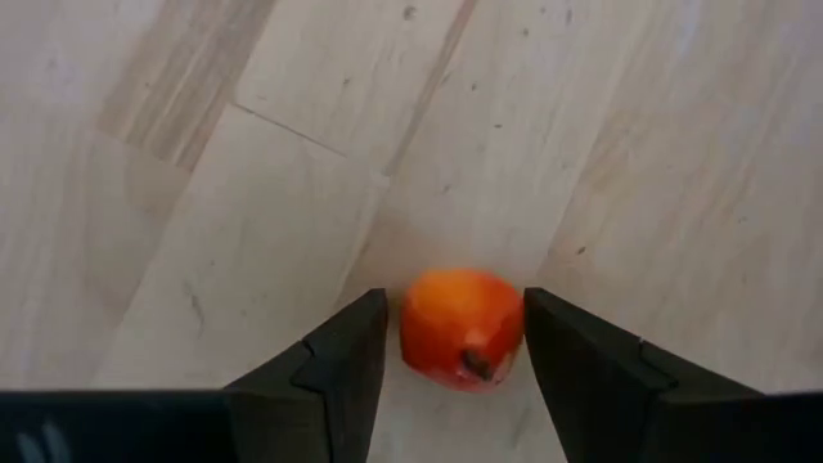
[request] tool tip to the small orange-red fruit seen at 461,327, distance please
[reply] Estimated at 1.7 cm.
